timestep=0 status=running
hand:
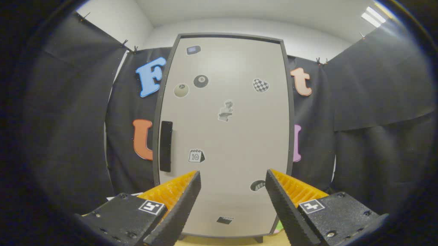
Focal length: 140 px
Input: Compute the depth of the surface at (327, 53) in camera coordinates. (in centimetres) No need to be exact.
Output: around 143 cm
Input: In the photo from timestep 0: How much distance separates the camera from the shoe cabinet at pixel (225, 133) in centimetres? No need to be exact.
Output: around 40 cm
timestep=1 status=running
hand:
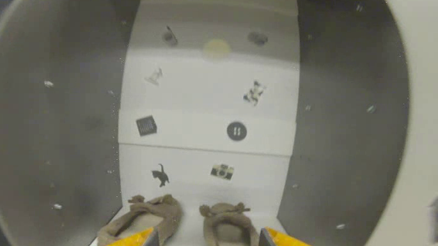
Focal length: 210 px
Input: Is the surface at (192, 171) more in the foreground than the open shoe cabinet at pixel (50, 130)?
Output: no
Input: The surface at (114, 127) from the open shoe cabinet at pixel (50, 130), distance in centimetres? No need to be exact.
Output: around 17 cm
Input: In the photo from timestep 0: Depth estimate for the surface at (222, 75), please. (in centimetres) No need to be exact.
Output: around 43 cm
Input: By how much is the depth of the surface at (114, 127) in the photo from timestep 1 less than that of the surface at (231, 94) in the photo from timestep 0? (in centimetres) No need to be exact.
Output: 7 cm
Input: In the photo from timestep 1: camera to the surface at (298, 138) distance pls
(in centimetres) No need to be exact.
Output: around 36 cm
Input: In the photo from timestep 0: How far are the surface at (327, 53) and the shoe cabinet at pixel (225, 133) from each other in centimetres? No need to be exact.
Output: around 242 cm
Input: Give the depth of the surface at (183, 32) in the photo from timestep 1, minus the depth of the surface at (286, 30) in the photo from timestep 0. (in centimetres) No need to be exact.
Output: -117 cm
